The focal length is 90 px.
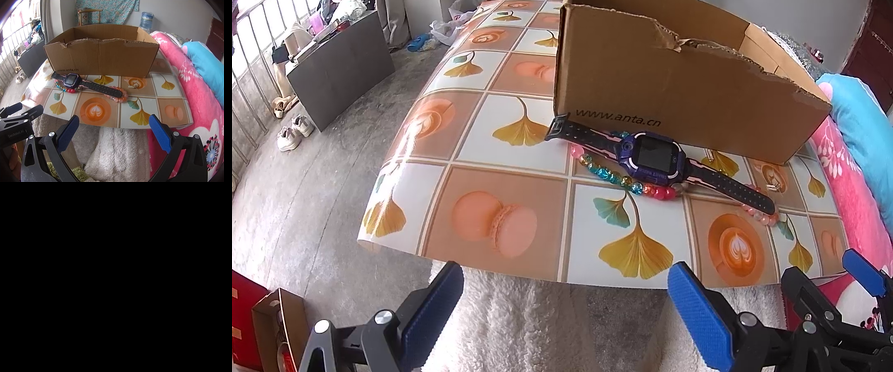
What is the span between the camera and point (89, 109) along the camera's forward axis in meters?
0.186

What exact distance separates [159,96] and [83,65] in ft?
0.755

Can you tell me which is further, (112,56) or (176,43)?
(176,43)

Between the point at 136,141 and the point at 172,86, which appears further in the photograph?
the point at 172,86

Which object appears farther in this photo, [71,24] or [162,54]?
[71,24]

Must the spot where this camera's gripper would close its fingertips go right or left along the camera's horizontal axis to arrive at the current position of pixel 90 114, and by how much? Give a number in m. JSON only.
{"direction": "left", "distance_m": 0.052}

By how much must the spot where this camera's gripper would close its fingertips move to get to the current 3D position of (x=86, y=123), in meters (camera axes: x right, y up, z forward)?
(-0.058, -0.030, 0.036)

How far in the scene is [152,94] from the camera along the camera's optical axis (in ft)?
0.710

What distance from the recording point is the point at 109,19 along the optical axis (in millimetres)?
1350

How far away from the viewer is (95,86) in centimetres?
20.7

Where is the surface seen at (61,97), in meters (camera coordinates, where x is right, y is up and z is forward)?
(-0.137, -0.016, 0.196)

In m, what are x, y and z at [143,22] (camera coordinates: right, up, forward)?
(0.569, 1.387, 1.230)

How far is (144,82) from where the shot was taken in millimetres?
242

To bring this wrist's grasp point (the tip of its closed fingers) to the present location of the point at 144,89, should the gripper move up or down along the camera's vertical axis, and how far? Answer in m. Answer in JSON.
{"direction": "up", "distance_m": 0.044}

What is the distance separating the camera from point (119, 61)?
0.699ft

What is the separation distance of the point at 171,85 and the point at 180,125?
0.451 ft

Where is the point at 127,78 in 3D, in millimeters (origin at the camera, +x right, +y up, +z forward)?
(39, 40, 249)

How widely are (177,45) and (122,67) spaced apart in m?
0.592

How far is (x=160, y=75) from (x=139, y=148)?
0.244m

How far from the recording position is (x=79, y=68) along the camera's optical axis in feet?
0.759

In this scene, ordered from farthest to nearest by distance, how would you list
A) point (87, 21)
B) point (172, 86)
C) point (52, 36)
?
point (87, 21)
point (52, 36)
point (172, 86)

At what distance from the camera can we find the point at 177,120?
0.173 metres

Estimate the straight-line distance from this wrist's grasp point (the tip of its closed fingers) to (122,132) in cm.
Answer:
12.2

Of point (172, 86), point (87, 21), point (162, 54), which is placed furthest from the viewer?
point (87, 21)

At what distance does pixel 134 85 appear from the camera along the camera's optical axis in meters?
0.230

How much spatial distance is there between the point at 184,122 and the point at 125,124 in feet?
0.572

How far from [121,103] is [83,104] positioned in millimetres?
89
